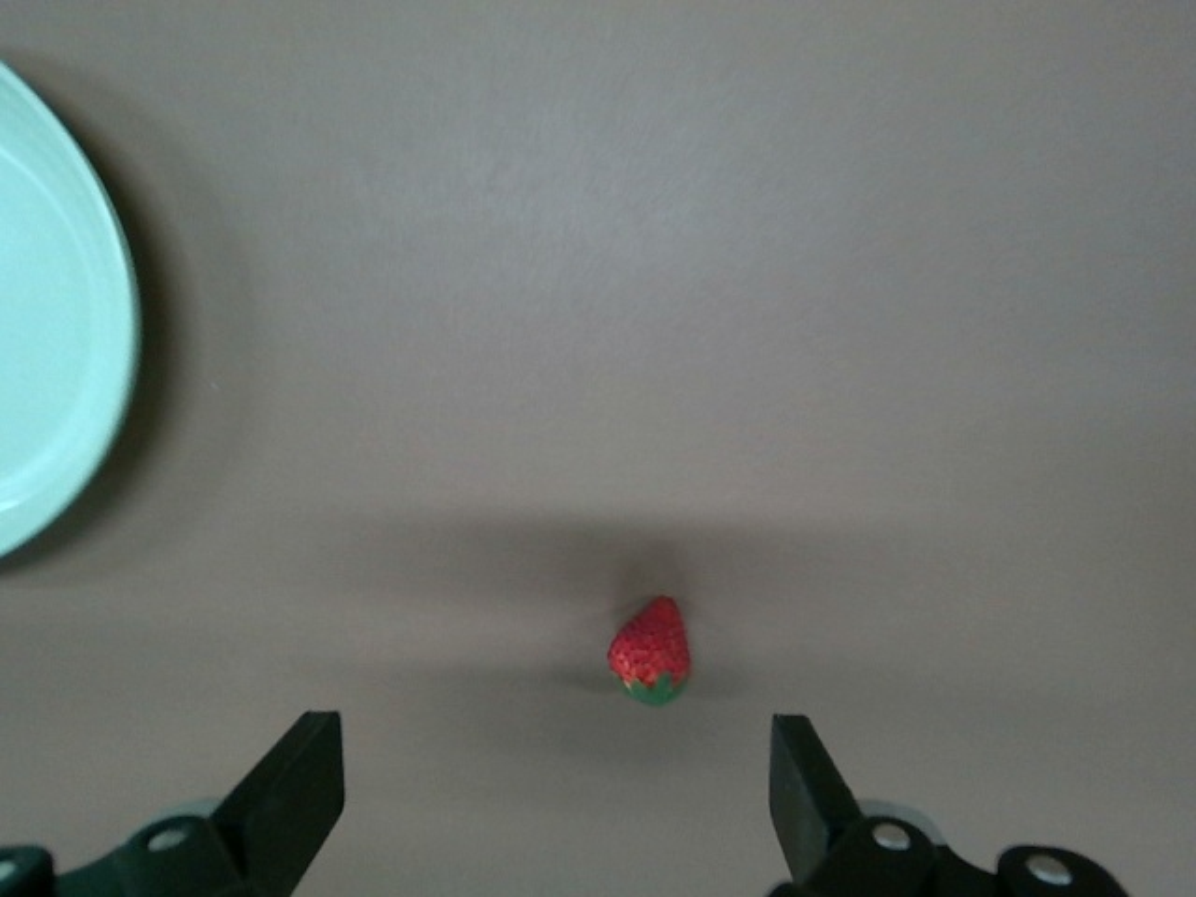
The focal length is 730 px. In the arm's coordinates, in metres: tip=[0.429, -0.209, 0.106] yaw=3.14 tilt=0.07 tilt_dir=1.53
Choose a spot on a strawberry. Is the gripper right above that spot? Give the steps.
Strawberry: at (649, 649)
Where the gripper would land: (577, 574)
Error right in the image ≈ 0.025 m
Error up in the image ≈ -0.018 m
Image right, in the arm's axes = (cos(yaw), sin(yaw)) = (cos(3.14), sin(3.14)) = (-1.000, 0.002)
Image up, in the arm's axes = (-sin(yaw), cos(yaw)) = (-0.002, -1.000)
Move = error right × image right + error up × image up = 0.025 × (-1.000, 0.002) + (-0.018) × (-0.002, -1.000) = (-0.025, 0.018) m
Goal = tip + move = (0.429, -0.209) + (-0.025, 0.018) = (0.404, -0.191) m
Length of the move = √((-0.025)² + 0.018²) = 0.031 m
Lined up (within 0.02 m)? 0.031 ≥ 0.02, so no
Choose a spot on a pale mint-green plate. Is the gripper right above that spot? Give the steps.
Pale mint-green plate: at (68, 290)
Where the gripper would land: (577, 574)
Error right in the image ≈ -0.177 m
Error up in the image ≈ 0.109 m
Image right, in the arm's axes = (cos(yaw), sin(yaw)) = (cos(3.14), sin(3.14)) = (-1.000, 0.002)
Image up, in the arm's axes = (-sin(yaw), cos(yaw)) = (-0.002, -1.000)
Move = error right × image right + error up × image up = -0.177 × (-1.000, 0.002) + 0.109 × (-0.002, -1.000) = (0.177, -0.109) m
Goal = tip + move = (0.429, -0.209) + (0.177, -0.109) = (0.606, -0.318) m
Length of the move = √(0.177² + (-0.109)²) = 0.208 m
Lined up (within 0.02 m)? 0.208 ≥ 0.02, so no
